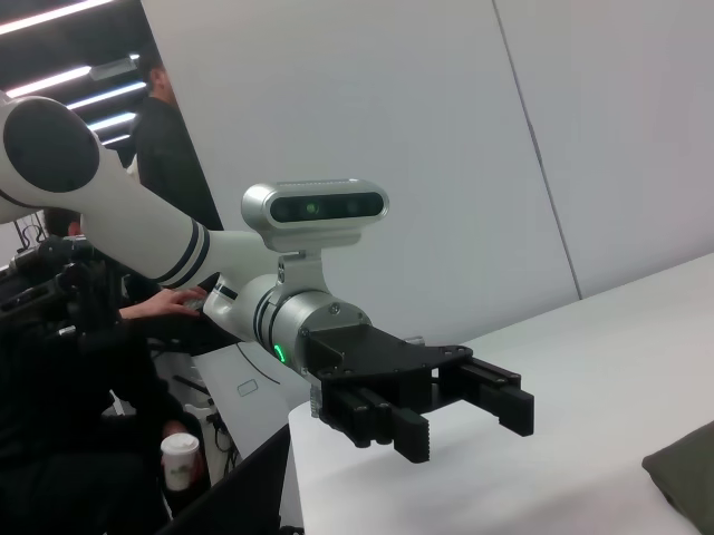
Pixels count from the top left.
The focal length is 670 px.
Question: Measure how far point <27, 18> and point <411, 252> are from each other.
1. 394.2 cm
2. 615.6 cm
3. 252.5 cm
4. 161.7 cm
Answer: 1

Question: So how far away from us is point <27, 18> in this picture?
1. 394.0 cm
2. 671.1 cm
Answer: 1

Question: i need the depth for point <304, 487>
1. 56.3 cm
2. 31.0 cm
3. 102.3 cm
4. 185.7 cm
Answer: 1

